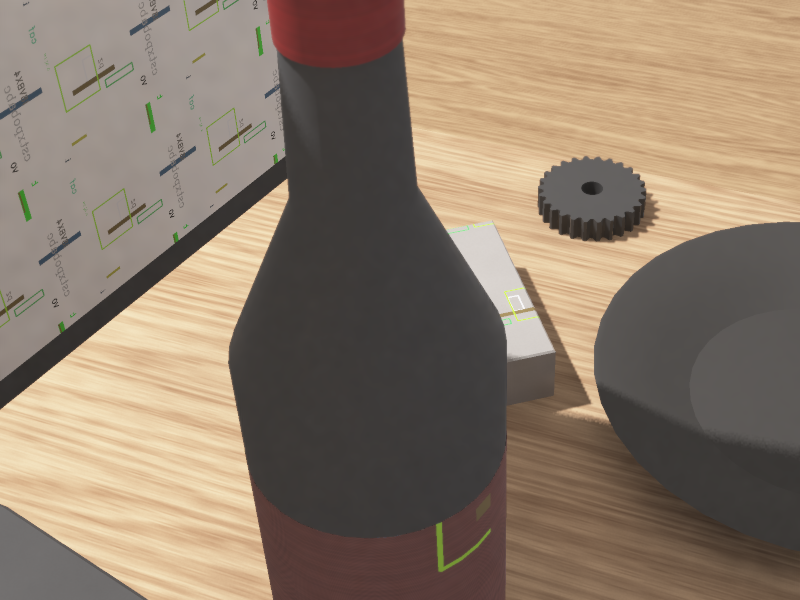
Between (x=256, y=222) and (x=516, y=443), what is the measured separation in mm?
202

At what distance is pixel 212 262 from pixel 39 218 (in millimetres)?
262

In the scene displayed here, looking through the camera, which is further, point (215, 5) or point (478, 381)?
point (215, 5)

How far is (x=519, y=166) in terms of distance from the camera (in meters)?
0.729

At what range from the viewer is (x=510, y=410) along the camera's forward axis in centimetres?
59.7

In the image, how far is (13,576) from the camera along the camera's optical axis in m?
0.531

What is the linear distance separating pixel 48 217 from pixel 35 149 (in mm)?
25

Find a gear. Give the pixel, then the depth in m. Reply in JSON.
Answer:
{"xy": [591, 198], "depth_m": 0.685}

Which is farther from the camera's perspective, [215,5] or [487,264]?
[487,264]

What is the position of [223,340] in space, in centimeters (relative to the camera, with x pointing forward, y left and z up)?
(63.9, 8.4, -1.9)

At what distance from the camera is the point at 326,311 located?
0.328m

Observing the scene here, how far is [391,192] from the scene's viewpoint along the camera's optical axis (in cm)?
31.6

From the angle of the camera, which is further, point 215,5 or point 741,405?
point 741,405

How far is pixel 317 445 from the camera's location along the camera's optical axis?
13.40 inches

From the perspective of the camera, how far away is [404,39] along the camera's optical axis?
229.0 cm

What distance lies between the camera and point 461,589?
0.392 meters

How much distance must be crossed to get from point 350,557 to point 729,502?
0.719 ft

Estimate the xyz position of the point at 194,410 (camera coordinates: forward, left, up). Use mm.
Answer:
(607, 93, -50)
